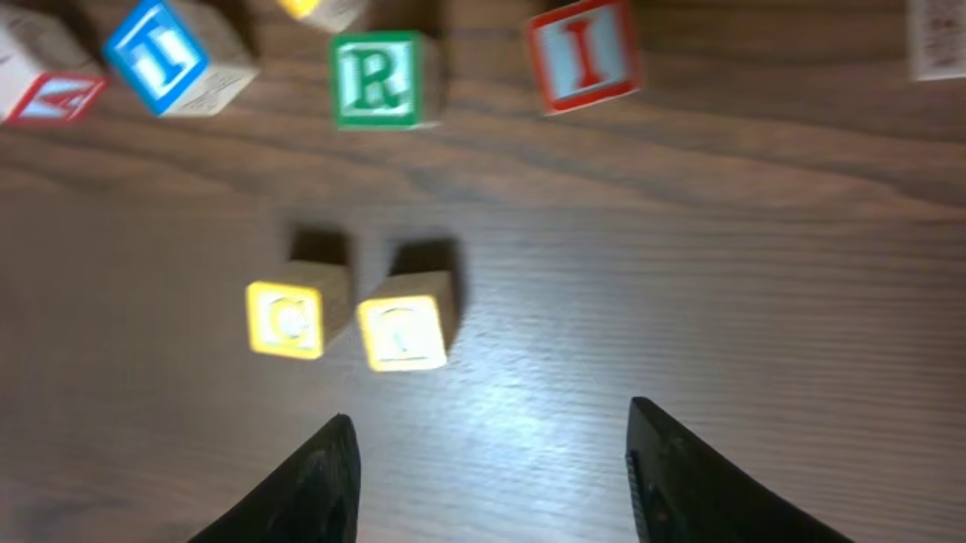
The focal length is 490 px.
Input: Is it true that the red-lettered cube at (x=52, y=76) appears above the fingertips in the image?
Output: yes
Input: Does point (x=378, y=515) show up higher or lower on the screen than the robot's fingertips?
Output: lower
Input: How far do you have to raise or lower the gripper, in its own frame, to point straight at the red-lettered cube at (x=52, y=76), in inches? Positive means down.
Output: -2.4
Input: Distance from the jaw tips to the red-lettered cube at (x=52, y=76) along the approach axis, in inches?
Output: 4.9
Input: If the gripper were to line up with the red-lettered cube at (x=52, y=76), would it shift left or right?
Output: left
